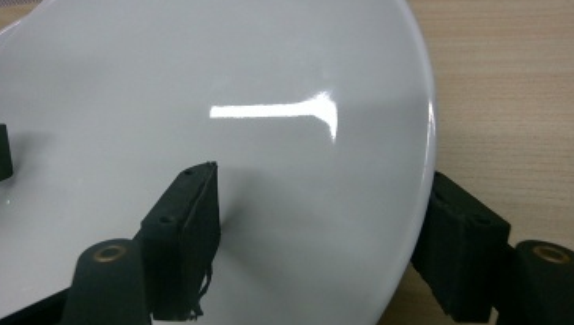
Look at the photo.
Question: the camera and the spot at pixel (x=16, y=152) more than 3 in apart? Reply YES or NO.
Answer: YES

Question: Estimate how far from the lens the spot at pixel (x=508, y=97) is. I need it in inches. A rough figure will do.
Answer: around 5 in

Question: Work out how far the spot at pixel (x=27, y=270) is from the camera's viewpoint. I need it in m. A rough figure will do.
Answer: around 0.12 m

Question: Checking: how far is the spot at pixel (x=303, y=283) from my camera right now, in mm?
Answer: around 85 mm

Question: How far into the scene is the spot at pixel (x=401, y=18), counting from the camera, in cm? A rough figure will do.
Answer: around 9 cm

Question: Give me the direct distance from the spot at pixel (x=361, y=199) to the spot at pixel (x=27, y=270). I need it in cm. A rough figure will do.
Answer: around 12 cm

